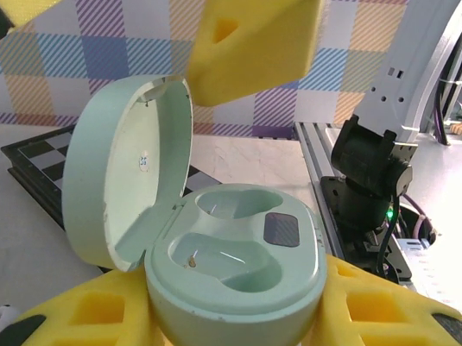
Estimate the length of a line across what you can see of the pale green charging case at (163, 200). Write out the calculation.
Actual span: about 5.8 cm
Opposite edges: (81, 115), (299, 340)
Apparent span = sqrt((299 - 81)^2 + (340 - 115)^2) = 313 px
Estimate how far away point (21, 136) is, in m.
0.630
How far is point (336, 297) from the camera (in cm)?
6.5
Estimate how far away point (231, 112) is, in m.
0.736
